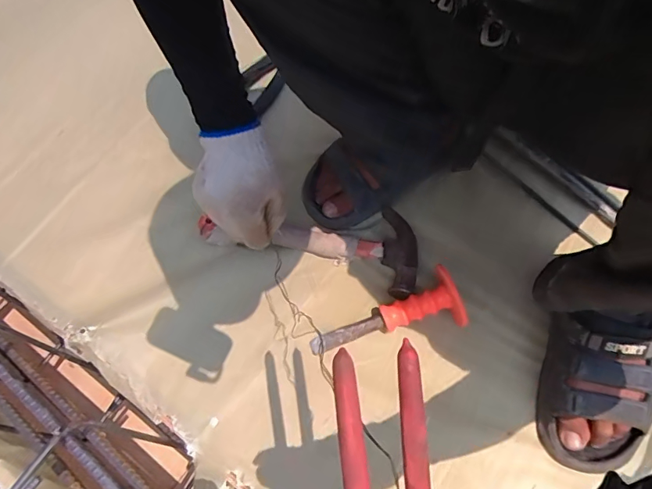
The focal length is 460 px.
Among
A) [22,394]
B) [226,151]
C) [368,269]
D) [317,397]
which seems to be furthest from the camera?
[368,269]

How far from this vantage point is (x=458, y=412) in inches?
21.52

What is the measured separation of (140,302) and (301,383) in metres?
0.23

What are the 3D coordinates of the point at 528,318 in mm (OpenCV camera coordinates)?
(260, 95, 593)

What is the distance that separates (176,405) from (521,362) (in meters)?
0.42

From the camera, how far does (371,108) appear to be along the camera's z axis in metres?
0.50

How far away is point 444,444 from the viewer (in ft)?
1.73

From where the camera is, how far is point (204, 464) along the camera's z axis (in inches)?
20.33

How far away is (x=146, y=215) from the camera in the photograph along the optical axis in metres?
0.65

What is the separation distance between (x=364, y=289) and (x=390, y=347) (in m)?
0.08

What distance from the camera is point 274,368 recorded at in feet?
1.84

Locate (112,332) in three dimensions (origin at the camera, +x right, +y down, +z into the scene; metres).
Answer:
(-0.259, 0.107, 0.561)

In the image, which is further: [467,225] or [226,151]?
[467,225]

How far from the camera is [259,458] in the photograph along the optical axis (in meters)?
0.52

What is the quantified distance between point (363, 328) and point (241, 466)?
0.21 meters

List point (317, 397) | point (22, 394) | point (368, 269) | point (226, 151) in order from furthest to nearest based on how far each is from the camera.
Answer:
point (368, 269) > point (317, 397) > point (226, 151) > point (22, 394)

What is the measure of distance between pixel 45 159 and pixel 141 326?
0.32 m

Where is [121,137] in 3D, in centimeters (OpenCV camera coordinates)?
(-30.7, -16.0, 69.6)

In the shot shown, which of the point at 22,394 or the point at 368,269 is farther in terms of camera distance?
the point at 368,269

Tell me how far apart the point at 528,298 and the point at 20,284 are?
0.66 m

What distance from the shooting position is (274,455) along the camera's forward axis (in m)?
0.52

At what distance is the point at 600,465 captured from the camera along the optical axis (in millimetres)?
497

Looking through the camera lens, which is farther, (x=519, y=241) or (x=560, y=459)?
(x=519, y=241)
